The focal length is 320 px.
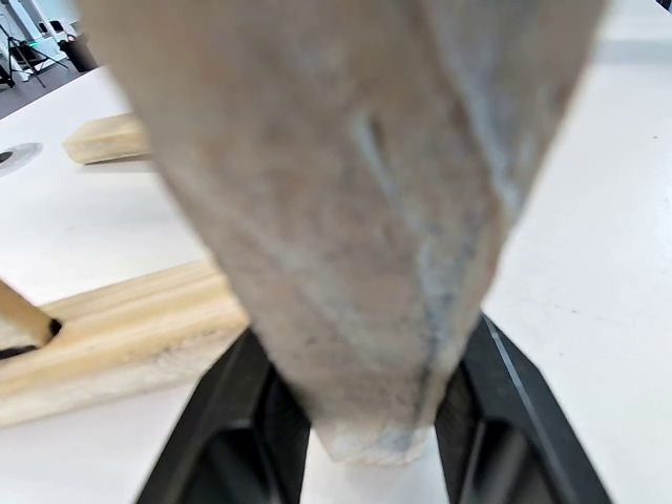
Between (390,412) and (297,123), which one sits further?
(390,412)

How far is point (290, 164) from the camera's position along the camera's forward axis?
0.042 m

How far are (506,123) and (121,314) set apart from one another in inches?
5.60

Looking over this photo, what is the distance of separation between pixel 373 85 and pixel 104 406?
15.6 centimetres

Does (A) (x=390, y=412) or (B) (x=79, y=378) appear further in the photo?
(B) (x=79, y=378)

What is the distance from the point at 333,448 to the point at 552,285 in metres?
0.113

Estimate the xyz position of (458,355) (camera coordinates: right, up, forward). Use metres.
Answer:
(0.020, -0.016, 0.060)

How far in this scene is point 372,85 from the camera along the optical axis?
0.122ft

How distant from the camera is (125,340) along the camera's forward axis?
11.8 centimetres

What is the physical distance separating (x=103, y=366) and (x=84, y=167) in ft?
0.820

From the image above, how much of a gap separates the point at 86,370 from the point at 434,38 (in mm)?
147

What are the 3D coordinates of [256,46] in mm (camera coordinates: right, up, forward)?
(-11, 24, 35)

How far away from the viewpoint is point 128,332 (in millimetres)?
120

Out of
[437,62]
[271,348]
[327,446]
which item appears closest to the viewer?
[437,62]

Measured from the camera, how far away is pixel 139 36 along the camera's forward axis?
37 mm

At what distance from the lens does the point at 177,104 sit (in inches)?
1.57

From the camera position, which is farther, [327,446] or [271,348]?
[327,446]

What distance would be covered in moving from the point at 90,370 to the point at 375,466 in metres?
0.107

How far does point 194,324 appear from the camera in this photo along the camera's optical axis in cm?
11.3

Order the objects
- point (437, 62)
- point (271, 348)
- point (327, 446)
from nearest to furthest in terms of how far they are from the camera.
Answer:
1. point (437, 62)
2. point (271, 348)
3. point (327, 446)

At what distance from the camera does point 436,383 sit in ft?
0.204

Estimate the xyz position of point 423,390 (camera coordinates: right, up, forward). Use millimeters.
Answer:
(14, -24, 62)

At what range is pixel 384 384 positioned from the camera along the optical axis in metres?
0.061
